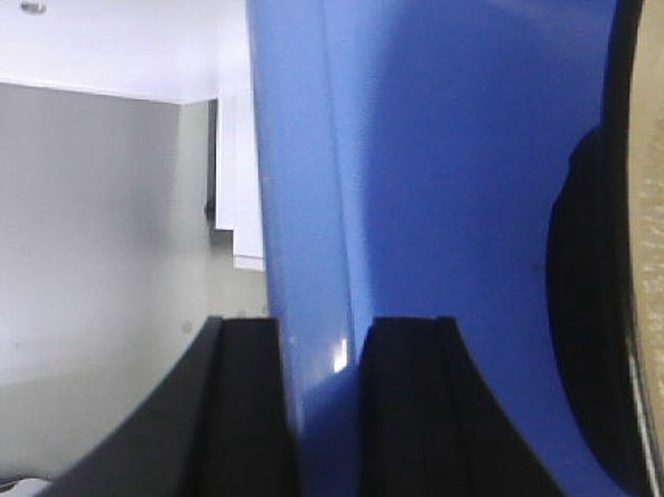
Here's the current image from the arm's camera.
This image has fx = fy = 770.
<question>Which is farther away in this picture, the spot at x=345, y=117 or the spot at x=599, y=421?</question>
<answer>the spot at x=599, y=421</answer>
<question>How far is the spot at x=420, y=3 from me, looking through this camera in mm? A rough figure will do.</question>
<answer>about 177 mm</answer>
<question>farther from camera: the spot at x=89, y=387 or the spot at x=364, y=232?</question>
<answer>the spot at x=89, y=387</answer>
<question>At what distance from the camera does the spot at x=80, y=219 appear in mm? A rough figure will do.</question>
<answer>about 1144 mm</answer>
